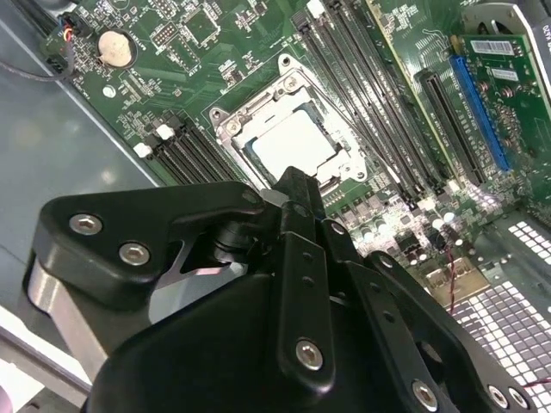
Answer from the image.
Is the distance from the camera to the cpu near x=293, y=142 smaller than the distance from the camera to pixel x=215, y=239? No
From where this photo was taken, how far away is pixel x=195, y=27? About 206 millimetres
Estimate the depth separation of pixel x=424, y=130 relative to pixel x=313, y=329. About 153 millimetres
